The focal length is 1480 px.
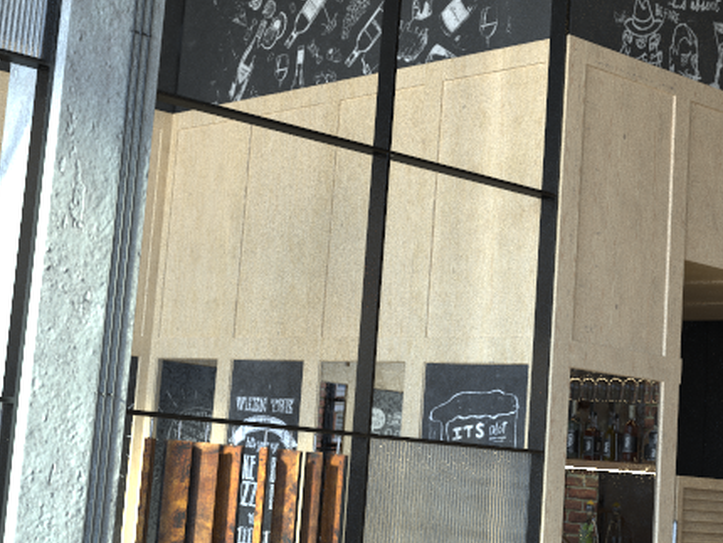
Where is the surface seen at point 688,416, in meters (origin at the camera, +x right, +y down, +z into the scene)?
(1.47, 0.65, 6.93)

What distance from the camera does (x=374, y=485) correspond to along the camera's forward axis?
3494mm

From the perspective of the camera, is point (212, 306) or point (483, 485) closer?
point (483, 485)

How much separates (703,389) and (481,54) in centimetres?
326

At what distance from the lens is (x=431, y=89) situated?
171 inches

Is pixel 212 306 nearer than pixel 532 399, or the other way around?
pixel 532 399

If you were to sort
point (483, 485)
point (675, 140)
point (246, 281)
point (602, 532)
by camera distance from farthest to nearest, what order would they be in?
point (246, 281), point (675, 140), point (602, 532), point (483, 485)

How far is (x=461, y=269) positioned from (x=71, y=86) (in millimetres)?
1594

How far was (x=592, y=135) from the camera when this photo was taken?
4058 millimetres

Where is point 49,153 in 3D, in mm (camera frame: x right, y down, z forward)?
(-610, -230, 2850)

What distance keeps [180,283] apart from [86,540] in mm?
2300

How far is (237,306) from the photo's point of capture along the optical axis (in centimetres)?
486

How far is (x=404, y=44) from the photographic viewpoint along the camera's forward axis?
14.7 feet

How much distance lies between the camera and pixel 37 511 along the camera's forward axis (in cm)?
279

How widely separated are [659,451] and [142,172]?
6.18 feet

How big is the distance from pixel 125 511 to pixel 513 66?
208cm

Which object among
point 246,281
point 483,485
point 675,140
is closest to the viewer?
point 483,485

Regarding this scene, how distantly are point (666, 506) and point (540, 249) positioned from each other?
2.72 ft

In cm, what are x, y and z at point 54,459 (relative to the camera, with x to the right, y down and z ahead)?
(-59, 36, 281)

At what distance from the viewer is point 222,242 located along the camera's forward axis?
16.3ft

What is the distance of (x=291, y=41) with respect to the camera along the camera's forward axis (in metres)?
4.88

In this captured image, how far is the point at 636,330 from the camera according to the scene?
13.6 ft

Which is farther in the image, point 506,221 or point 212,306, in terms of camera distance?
point 212,306
